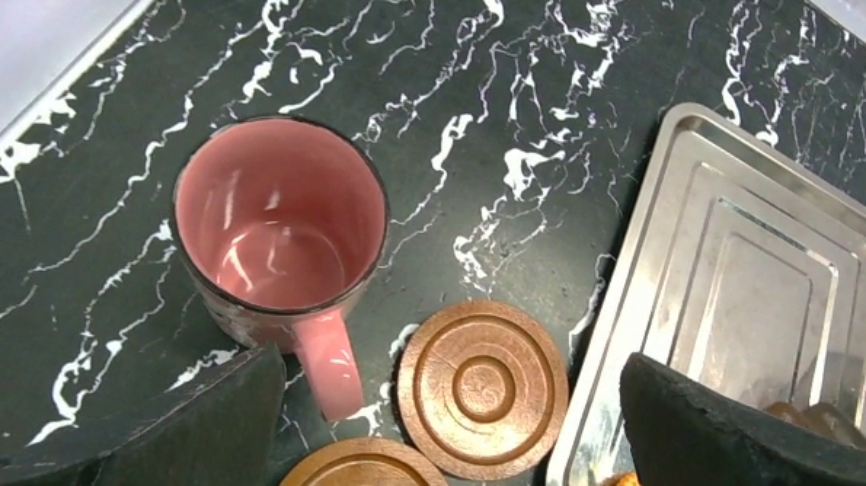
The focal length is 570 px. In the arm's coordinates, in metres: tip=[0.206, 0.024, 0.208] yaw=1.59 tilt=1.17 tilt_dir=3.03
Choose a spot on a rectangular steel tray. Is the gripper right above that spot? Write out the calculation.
Rectangular steel tray: pixel (759, 281)
Spot straight below the gripper: (350, 412)
Gap right in the picture ~ 0.309 m
Gap up in the picture ~ 0.109 m
Picture right, in the arm's axes = (cos(yaw), sin(yaw)) = (cos(1.59), sin(1.59)) = (-0.019, 1.000)
Picture up, in the arm's axes = (-sin(yaw), cos(yaw)) = (-1.000, -0.019)
Move = gap right * picture right + gap up * picture up = 0.309 * (-0.019, 1.000) + 0.109 * (-1.000, -0.019) = (-0.115, 0.307) m
Goal = tip + move = (0.206, 0.024) + (-0.115, 0.307) = (0.091, 0.331) m
Length of the move = sqrt((-0.115)**2 + 0.307**2) = 0.328 m
Lined up (within 0.02 m)? 0.328 >= 0.02, so no
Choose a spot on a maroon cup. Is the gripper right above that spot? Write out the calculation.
Maroon cup: pixel (280, 218)
Spot straight below the gripper: (350, 412)
Gap right in the picture ~ -0.049 m
Gap up in the picture ~ 0.106 m
Picture right, in the arm's axes = (cos(yaw), sin(yaw)) = (cos(1.59), sin(1.59)) = (-0.019, 1.000)
Picture up, in the arm's axes = (-sin(yaw), cos(yaw)) = (-1.000, -0.019)
Move = gap right * picture right + gap up * picture up = -0.049 * (-0.019, 1.000) + 0.106 * (-1.000, -0.019) = (-0.105, -0.051) m
Goal = tip + move = (0.206, 0.024) + (-0.105, -0.051) = (0.101, -0.027) m
Length of the move = sqrt((-0.105)**2 + (-0.051)**2) = 0.117 m
Lined up (within 0.02 m)? 0.117 >= 0.02, so no
